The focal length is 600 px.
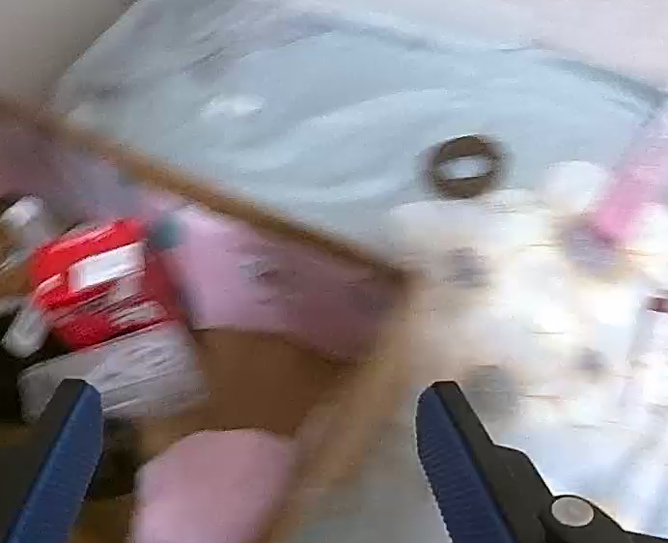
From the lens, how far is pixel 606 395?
0.26 m

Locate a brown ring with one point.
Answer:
(468,166)

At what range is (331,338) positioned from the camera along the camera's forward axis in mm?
264

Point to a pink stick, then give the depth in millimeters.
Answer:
[637, 171], 323 millimeters

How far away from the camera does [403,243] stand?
12.33 inches

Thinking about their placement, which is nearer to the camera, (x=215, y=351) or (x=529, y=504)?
(x=529, y=504)

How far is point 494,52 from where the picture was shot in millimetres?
378

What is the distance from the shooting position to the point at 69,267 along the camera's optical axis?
234 mm

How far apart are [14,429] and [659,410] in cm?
31.8

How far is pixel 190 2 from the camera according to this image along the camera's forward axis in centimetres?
42.6

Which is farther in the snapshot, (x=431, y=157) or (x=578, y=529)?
(x=431, y=157)

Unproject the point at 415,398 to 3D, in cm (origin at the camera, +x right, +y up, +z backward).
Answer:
(3.9, -5.9, -27.2)

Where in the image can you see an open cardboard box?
[217, 190]

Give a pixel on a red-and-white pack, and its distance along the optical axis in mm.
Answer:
[101,287], 234 mm

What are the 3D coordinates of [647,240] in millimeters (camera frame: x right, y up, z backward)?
(177, 14, -301)

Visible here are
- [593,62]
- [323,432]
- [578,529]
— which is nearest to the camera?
[578,529]

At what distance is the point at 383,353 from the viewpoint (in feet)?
0.61

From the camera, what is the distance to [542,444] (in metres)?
0.26

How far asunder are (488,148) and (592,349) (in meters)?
0.13

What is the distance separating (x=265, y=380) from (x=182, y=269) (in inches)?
2.61

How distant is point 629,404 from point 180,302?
0.22 metres
